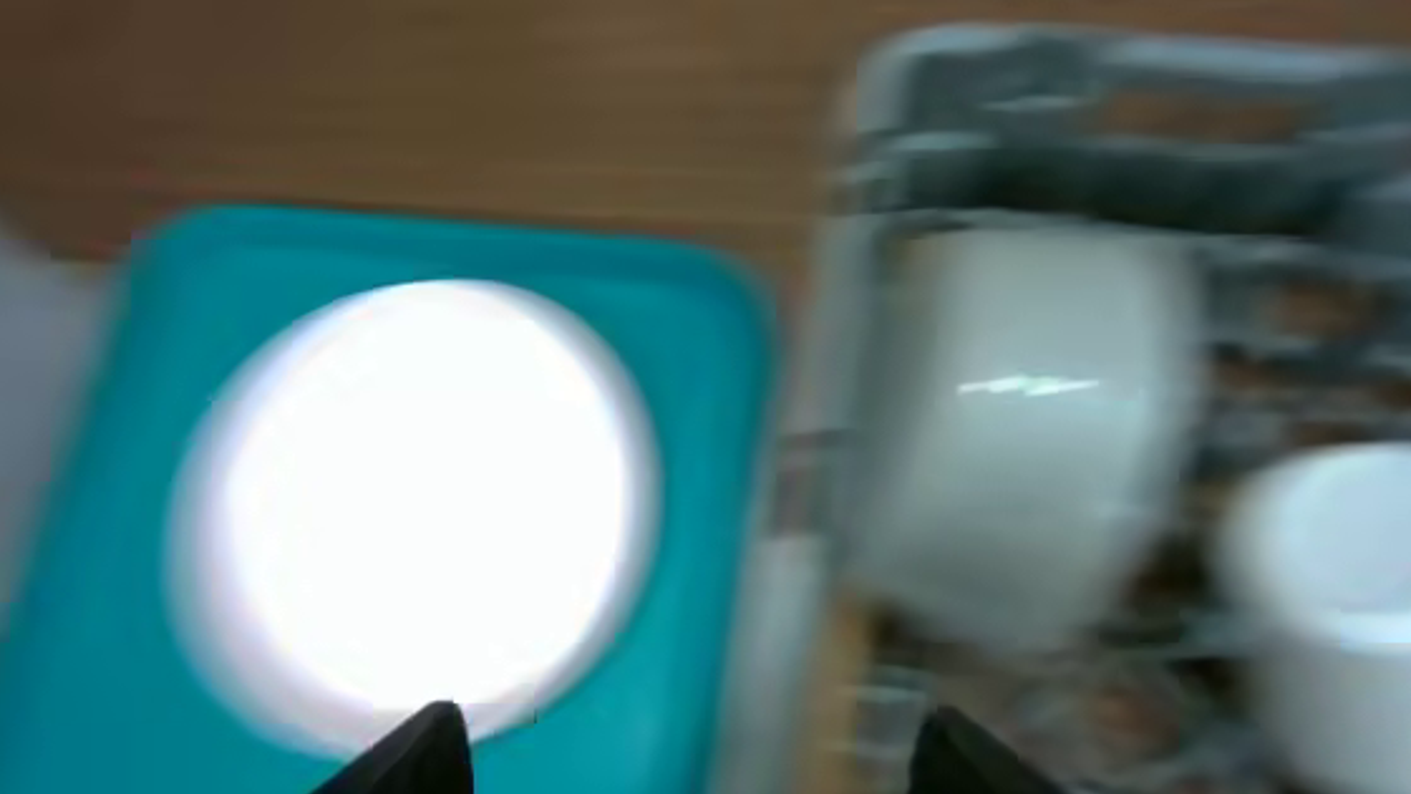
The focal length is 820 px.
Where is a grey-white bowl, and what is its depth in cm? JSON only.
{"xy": [1026, 439], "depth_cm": 17.1}
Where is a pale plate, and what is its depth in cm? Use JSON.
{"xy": [417, 512], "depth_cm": 33.0}
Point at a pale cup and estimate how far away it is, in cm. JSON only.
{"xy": [1379, 616], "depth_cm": 17.9}
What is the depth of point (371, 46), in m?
0.41
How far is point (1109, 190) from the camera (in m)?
0.29
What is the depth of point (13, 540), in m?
0.36
